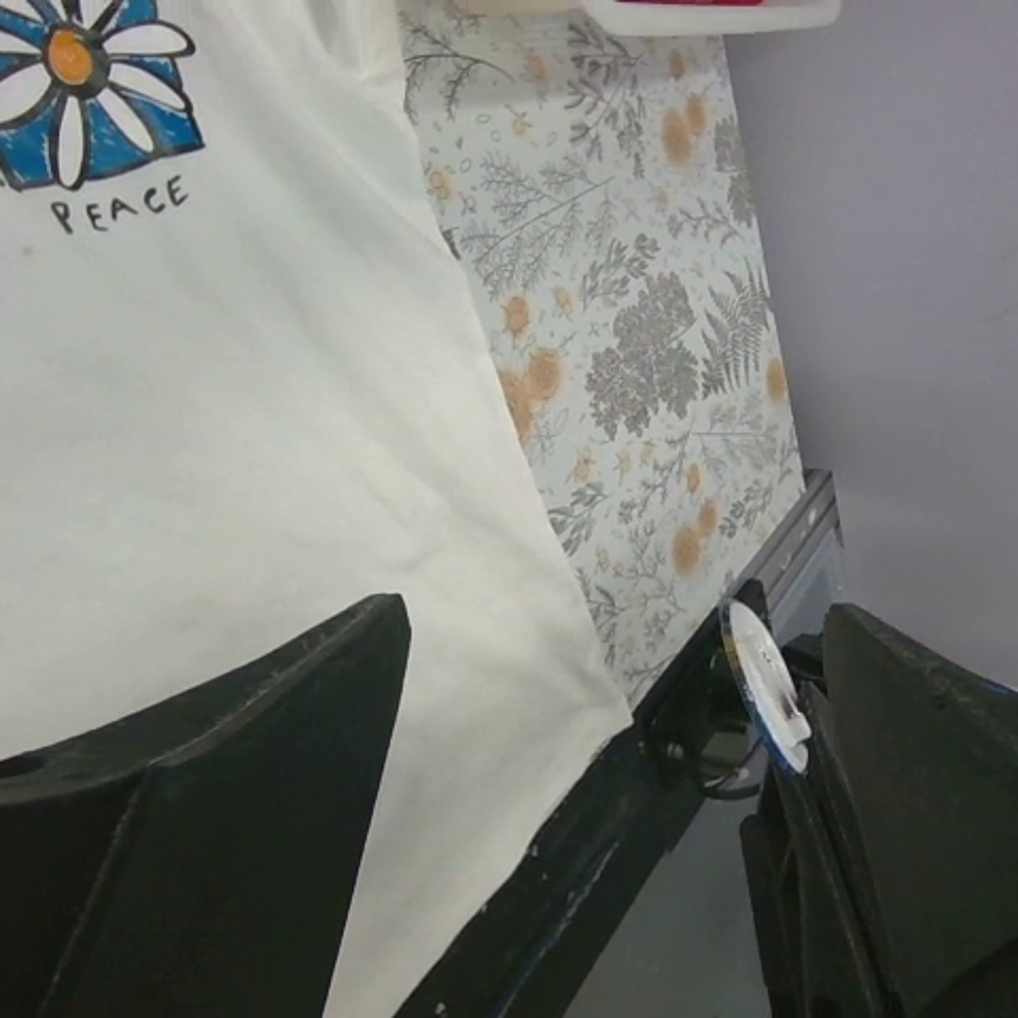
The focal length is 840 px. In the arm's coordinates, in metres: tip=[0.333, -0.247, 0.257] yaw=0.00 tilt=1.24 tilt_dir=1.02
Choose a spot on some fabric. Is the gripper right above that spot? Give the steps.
Fabric: pixel (234, 418)
Where the gripper would land: (43, 591)
Error right in the image ≈ 0.064 m
Error up in the image ≈ 0.067 m
Image right, in the arm's axes = (cos(yaw), sin(yaw)) = (cos(0.00), sin(0.00)) = (1.000, 0.000)
Image up, in the arm's axes = (-sin(yaw), cos(yaw)) = (0.000, 1.000)
Move = error right * image right + error up * image up = 0.064 * (1.000, 0.000) + 0.067 * (0.000, 1.000) = (0.064, 0.067) m
Target = tip + move = (0.333, -0.247) + (0.064, 0.067) = (0.397, -0.180) m
Length of the move = sqrt(0.064^2 + 0.067^2) = 0.093 m
Lined up (within 0.02 m)? 0.093 >= 0.02, so no
